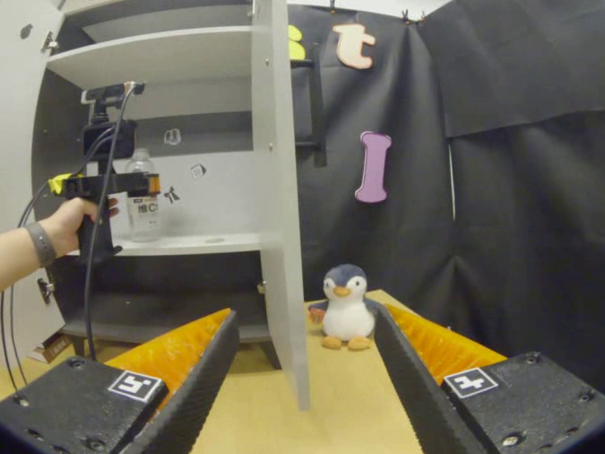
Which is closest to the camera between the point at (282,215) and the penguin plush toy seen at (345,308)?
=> The point at (282,215)
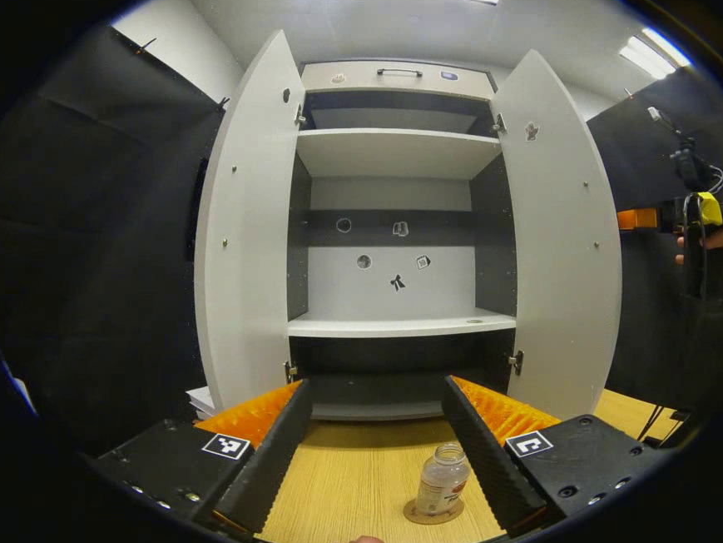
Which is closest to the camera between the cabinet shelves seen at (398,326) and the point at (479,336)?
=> The cabinet shelves seen at (398,326)
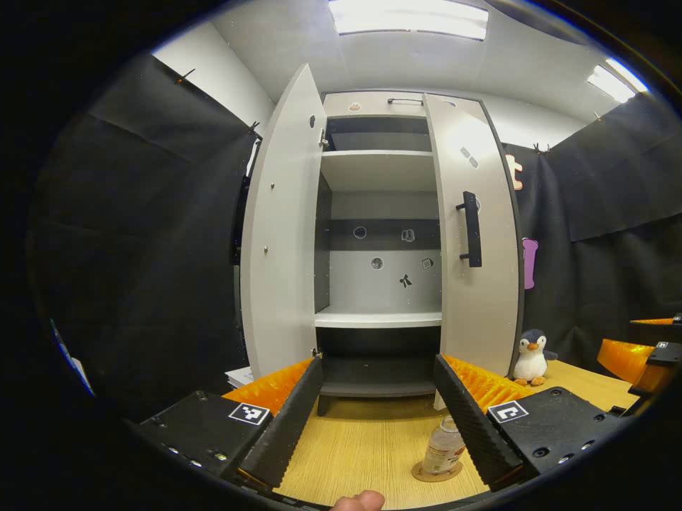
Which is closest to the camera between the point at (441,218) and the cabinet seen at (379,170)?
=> The point at (441,218)
